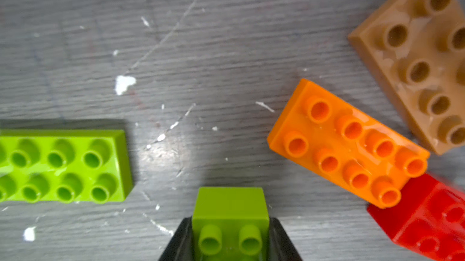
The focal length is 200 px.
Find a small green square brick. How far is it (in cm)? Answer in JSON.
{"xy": [230, 205], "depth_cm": 8.6}
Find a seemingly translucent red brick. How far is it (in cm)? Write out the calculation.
Pixel: (437, 224)
Opposite edges: (416, 252), (449, 186)
Size in the image = √((449 − 416)² + (252 − 186)²) = 74 px
Real size ≈ 2.9 cm
Depth = focal length × real size / size in the image = 200 × 2.9 / 74 = 7.8 cm
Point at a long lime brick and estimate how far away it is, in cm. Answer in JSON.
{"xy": [51, 164], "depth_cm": 8.6}
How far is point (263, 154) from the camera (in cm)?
9.6
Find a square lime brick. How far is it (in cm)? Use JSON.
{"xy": [230, 230], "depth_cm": 8.1}
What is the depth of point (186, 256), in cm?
7.3
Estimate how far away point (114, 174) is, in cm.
9.1
